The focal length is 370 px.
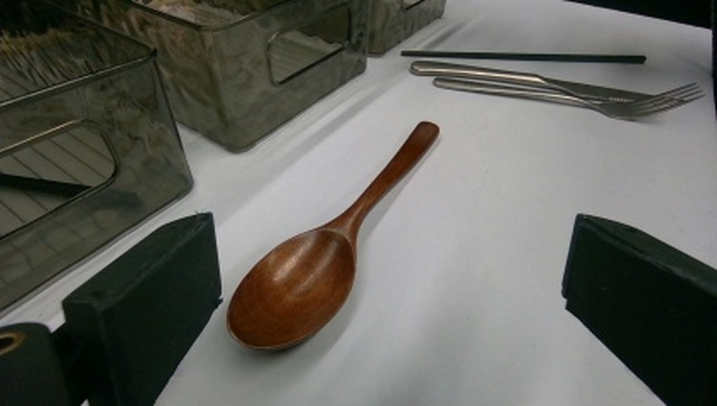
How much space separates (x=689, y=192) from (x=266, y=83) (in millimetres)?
269

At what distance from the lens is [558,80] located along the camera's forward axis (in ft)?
1.015

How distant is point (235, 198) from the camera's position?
20.4 cm

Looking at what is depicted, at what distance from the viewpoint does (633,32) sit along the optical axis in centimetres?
40.3

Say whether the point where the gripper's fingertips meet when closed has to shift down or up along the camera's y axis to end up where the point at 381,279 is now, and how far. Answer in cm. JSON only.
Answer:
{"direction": "down", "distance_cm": 2.9}

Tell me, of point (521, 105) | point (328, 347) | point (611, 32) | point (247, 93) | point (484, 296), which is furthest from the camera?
point (611, 32)

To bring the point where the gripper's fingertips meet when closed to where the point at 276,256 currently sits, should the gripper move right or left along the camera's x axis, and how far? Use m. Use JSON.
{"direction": "left", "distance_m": 0.044}

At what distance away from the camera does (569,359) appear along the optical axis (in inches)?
5.97

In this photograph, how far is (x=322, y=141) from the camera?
9.59 inches

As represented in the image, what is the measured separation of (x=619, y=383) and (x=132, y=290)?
0.577 feet

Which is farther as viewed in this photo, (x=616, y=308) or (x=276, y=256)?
(x=276, y=256)

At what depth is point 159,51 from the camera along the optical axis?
208 millimetres

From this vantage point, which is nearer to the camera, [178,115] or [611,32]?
[178,115]

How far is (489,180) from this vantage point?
225 millimetres

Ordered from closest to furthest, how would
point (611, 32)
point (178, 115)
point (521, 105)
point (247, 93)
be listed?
point (247, 93) < point (178, 115) < point (521, 105) < point (611, 32)

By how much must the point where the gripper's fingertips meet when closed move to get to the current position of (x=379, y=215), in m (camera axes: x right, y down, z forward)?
(0.002, -0.001, 0.087)

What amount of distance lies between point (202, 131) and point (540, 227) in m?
0.212

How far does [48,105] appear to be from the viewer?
5.18 inches

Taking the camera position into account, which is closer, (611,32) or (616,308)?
(616,308)

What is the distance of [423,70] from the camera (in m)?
0.310

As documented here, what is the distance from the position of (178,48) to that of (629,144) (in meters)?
0.299

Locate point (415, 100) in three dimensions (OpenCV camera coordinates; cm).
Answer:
(4.4, -7.9, 28.4)

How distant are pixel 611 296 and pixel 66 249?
0.199 m

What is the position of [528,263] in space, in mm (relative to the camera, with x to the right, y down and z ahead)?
(86, 30, 184)

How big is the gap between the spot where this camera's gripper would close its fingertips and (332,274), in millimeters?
51

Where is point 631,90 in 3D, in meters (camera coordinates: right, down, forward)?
(0.235, -0.097, 0.314)

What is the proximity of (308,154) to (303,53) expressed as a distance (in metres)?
0.139
